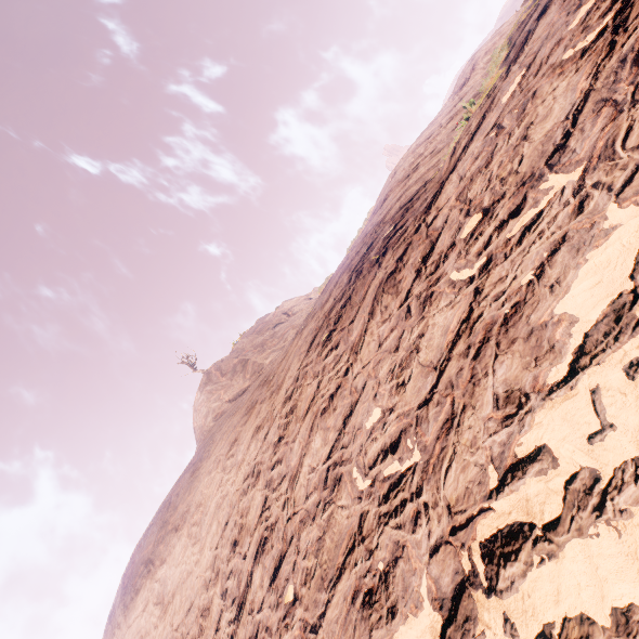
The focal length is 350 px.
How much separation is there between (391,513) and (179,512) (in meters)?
15.3

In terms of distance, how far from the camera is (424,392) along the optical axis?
4.01 m

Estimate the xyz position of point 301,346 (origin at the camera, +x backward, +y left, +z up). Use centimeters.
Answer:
(-1080, 54, -81)

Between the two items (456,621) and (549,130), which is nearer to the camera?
(456,621)

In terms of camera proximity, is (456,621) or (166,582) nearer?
(456,621)

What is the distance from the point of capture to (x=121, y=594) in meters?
16.0

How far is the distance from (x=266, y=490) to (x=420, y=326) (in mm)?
5943

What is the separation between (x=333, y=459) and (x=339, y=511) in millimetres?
987

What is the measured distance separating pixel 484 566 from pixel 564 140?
12.9ft

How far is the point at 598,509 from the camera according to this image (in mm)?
1599

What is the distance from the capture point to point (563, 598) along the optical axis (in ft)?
5.09

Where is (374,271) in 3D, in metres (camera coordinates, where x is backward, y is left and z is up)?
(-7.73, -1.24, 1.09)

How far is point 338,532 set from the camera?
464cm

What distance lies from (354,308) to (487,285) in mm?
4246

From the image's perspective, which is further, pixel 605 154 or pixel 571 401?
pixel 605 154

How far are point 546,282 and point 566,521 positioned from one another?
1.80 metres

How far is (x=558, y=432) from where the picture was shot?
2043mm

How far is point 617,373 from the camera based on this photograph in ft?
6.11

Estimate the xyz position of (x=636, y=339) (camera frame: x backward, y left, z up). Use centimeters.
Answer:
(-183, -169, -10)

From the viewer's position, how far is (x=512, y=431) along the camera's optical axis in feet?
7.92

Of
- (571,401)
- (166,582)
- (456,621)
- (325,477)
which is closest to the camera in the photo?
(571,401)

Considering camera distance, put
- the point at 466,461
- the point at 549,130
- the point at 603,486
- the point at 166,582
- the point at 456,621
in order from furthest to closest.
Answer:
the point at 166,582, the point at 549,130, the point at 466,461, the point at 456,621, the point at 603,486

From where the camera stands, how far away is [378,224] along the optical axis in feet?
33.0
